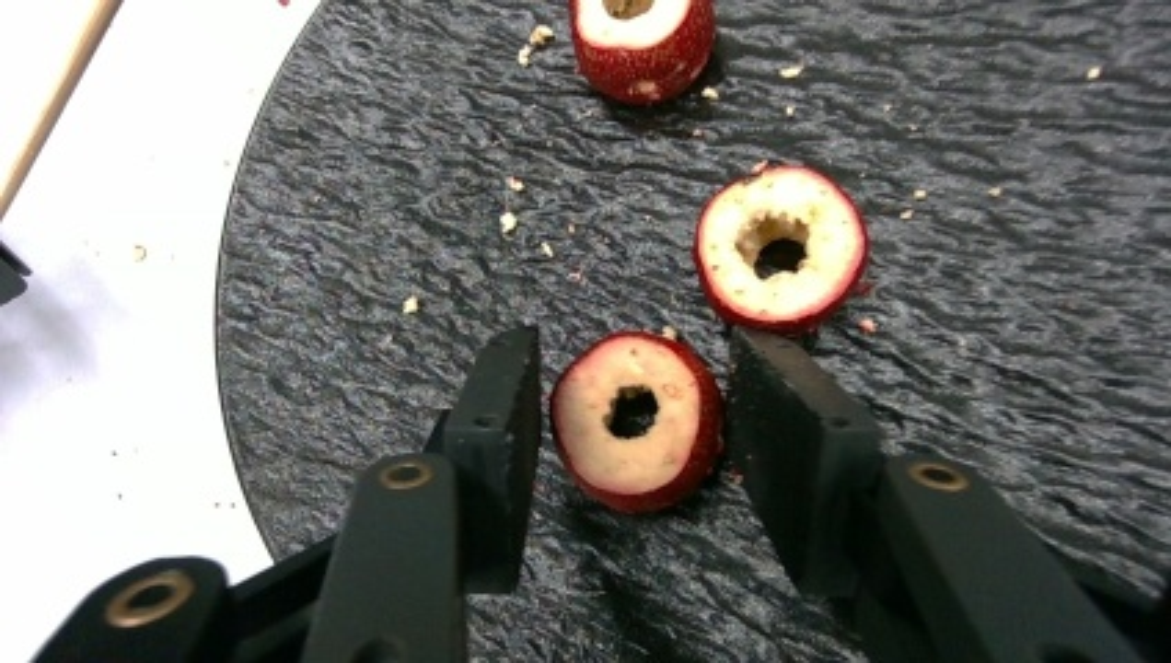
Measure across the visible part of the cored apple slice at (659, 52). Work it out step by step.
Actual span ~ 2.7 cm
Edge pixels: (575, 52), (711, 52)
Span in pixels = 711 - 575 = 136 px
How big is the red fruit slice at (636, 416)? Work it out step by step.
Actual span ~ 3.0 cm
Edge pixels: (599, 341), (678, 499)
Span in pixels = sqrt((678 - 599)**2 + (499 - 341)**2) = 177 px
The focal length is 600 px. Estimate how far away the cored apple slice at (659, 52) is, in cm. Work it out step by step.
Depth = focal length * actual span / span in pixels = 600 * 2.7 / 136 = 11.9 cm
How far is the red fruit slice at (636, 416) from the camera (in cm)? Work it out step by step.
Depth = focal length * actual span / span in pixels = 600 * 3.0 / 177 = 10.2 cm
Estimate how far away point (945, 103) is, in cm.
10.9
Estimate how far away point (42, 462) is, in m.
0.184
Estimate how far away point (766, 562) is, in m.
0.103
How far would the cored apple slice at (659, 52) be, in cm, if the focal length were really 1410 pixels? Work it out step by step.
Depth = focal length * actual span / span in pixels = 1410 * 2.7 / 136 = 28.0 cm
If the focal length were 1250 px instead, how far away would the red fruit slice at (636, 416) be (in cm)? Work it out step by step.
Depth = focal length * actual span / span in pixels = 1250 * 3.0 / 177 = 21.2 cm
